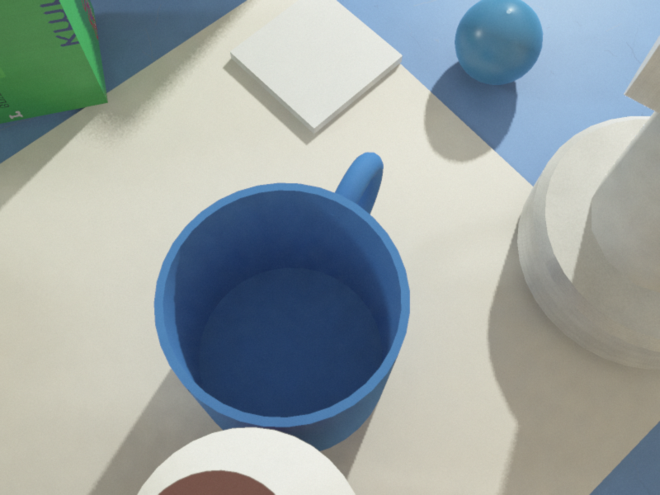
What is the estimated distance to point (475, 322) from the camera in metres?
0.33

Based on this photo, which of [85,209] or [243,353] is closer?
[243,353]

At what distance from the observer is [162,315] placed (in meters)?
0.24

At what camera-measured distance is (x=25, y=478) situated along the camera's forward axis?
30.2 cm

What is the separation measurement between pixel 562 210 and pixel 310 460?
18.4cm

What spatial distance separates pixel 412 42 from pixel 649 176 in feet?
0.56

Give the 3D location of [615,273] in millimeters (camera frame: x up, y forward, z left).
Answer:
(-11, 302, -118)

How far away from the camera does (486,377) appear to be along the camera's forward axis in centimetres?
32.0

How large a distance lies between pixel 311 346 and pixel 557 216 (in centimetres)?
11.9

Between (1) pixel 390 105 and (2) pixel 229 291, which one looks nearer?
(2) pixel 229 291

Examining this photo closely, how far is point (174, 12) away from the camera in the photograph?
0.39 m

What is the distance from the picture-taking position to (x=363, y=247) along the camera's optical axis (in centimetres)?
27.8

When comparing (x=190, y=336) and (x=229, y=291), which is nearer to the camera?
(x=190, y=336)

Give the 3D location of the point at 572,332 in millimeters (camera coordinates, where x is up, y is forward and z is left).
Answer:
(-37, 317, -105)

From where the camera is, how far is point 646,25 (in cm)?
39.6

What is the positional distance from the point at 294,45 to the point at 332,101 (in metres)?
0.04

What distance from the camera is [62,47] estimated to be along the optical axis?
0.33 m
